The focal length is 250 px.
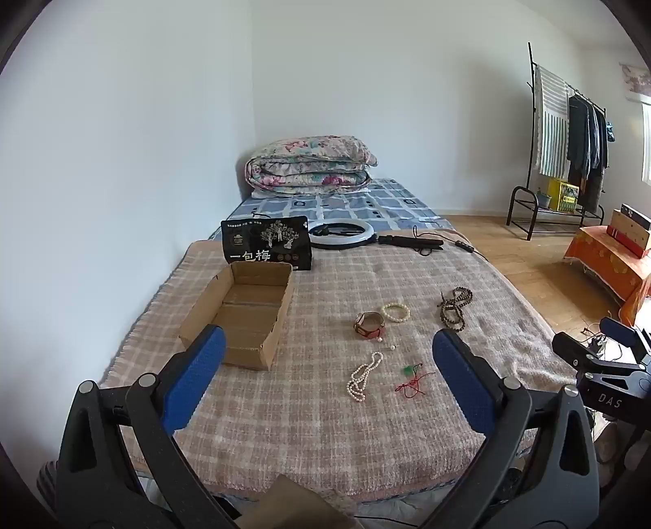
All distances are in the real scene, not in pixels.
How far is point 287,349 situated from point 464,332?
1.116 ft

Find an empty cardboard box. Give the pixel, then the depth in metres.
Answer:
(243, 313), 0.499 metres

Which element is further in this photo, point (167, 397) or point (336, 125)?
point (336, 125)

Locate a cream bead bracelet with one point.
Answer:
(396, 312)

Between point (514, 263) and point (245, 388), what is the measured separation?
157.3 centimetres

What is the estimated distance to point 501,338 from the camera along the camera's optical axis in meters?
0.392

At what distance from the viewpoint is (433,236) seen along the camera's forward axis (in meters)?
0.810

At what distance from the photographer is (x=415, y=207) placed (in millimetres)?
1176

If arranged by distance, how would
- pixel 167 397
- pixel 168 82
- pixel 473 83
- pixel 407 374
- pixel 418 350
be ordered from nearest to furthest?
1. pixel 167 397
2. pixel 407 374
3. pixel 418 350
4. pixel 168 82
5. pixel 473 83

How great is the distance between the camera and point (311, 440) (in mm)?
270

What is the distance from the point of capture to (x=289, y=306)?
530 millimetres

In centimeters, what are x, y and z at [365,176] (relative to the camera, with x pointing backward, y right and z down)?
(-135.8, 21.9, -45.2)

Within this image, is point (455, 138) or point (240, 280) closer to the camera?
point (240, 280)

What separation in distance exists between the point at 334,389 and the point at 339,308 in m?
0.195

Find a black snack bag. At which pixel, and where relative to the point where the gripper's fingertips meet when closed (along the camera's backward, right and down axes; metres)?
[267,243], offset (-0.499, -0.151, -0.067)

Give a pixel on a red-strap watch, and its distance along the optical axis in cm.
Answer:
[369, 323], 47.2 cm

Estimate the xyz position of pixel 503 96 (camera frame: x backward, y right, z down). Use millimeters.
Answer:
(-1433, 1551, -1401)

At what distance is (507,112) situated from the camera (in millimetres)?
1502

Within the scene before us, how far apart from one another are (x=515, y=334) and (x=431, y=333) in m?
0.197

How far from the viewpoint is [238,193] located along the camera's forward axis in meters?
1.314

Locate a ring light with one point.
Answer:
(341, 232)

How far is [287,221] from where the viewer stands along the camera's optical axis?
0.609m

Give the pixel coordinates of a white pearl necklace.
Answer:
(361, 378)
